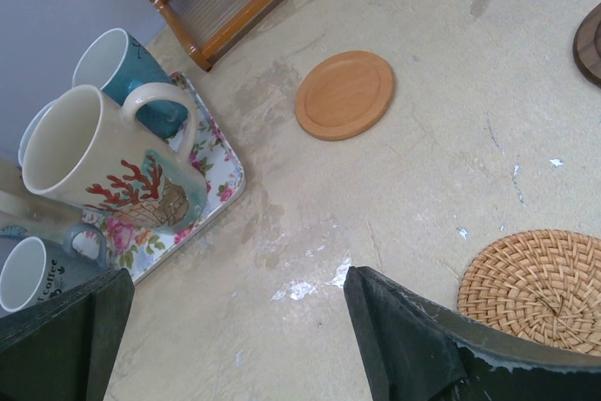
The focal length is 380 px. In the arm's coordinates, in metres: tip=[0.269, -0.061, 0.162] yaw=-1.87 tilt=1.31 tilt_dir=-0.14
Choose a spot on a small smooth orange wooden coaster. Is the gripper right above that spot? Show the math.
Small smooth orange wooden coaster: at (347, 87)
Spot straight below the gripper: (354, 324)
Gap right in the picture ≈ 0.020 m
Gap up in the picture ≈ 0.200 m
Picture right, in the arm's axes = (cos(yaw), sin(yaw)) = (cos(-1.87), sin(-1.87)) = (-0.295, -0.956)
Picture up, in the arm's axes = (-sin(yaw), cos(yaw)) = (0.956, -0.295)
Move = gap right · picture right + gap up · picture up = 0.020 · (-0.295, -0.956) + 0.200 · (0.956, -0.295) = (0.185, -0.078) m
Target = tip + move = (0.269, -0.061) + (0.185, -0.078) = (0.454, -0.139) m
Length of the move = √(0.185² + (-0.078)²) = 0.201 m
Lined up (within 0.02 m)? 0.201 ≥ 0.02, so no
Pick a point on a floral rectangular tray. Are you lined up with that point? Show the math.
Floral rectangular tray: at (139, 247)
Spot straight below the gripper: (354, 324)
Gap right in the picture ≈ -0.221 m
Gap up in the picture ≈ 0.094 m
Picture right, in the arm's axes = (cos(yaw), sin(yaw)) = (cos(-1.87), sin(-1.87)) = (-0.295, -0.956)
Picture up, in the arm's axes = (-sin(yaw), cos(yaw)) = (0.956, -0.295)
Move = gap right · picture right + gap up · picture up = -0.221 · (-0.295, -0.956) + 0.094 · (0.956, -0.295) = (0.155, 0.184) m
Target = tip + move = (0.269, -0.061) + (0.155, 0.184) = (0.424, 0.123) m
Length of the move = √(0.155² + 0.184²) = 0.241 m
Lined up (within 0.02 m)? 0.241 ≥ 0.02, so no
